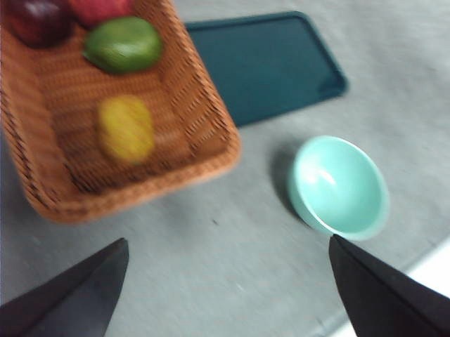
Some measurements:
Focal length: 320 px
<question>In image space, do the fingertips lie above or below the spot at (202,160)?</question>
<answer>Below.</answer>
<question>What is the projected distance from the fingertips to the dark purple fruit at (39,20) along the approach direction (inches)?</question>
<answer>9.2 in.</answer>
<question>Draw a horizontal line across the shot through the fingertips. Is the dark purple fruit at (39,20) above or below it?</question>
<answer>Above.</answer>
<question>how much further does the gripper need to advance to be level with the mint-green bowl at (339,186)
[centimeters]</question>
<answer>29.4 cm.</answer>
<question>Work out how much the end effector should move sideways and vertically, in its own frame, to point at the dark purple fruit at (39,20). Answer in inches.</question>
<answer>Left 7.3 in, up 3.9 in.</answer>
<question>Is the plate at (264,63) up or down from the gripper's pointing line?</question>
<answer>Up.</answer>
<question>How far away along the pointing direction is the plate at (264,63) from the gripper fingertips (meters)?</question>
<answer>0.387 m.</answer>
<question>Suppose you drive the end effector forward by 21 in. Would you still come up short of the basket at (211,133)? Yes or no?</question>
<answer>No.</answer>
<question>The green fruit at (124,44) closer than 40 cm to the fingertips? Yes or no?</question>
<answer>Yes.</answer>
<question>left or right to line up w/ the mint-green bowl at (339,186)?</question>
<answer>Right.</answer>
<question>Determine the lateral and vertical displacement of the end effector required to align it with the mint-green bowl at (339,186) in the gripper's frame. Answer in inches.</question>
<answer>Right 5.8 in, down 4.1 in.</answer>
